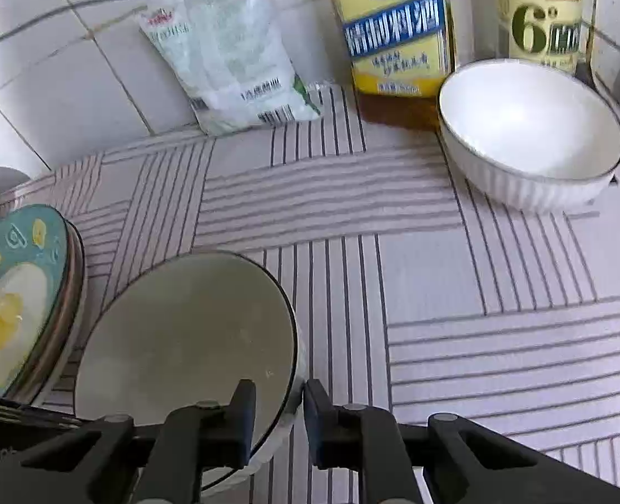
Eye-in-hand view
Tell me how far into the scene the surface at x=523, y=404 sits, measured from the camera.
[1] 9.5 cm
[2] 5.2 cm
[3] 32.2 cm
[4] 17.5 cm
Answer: 4
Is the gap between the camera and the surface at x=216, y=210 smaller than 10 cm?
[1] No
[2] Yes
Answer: 1
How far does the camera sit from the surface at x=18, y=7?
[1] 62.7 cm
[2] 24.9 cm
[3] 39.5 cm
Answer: 2
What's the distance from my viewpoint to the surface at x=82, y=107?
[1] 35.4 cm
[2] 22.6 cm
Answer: 1
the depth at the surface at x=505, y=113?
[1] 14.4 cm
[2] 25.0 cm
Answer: 2
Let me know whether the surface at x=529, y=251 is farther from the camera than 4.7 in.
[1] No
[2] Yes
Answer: 2
